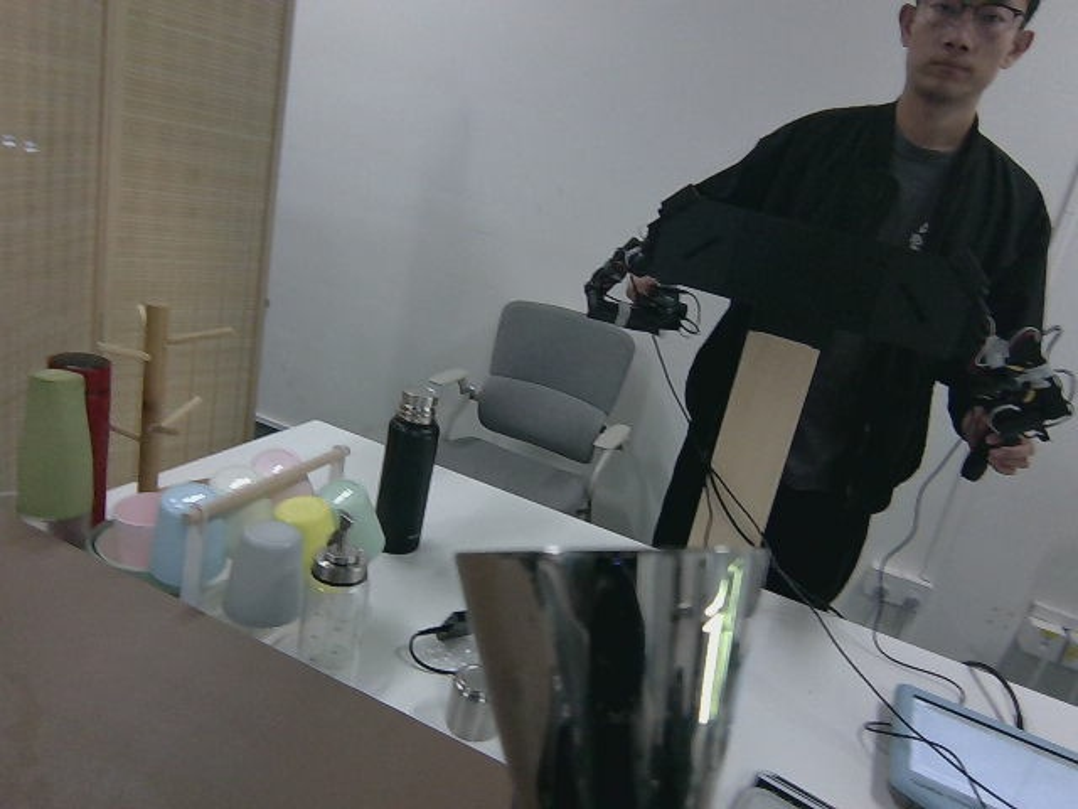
- Would the cup at pixel [263, 589] make it through a 8.9cm-wide passage?
(A) Yes (B) No
- A
- Depth to the cup at pixel [263, 589], please.
(A) 120.2cm (B) 73.4cm (C) 196.9cm
- B
- Whats the length of the cup at pixel [263, 589]
(A) 18.8cm (B) 10.0cm
- B
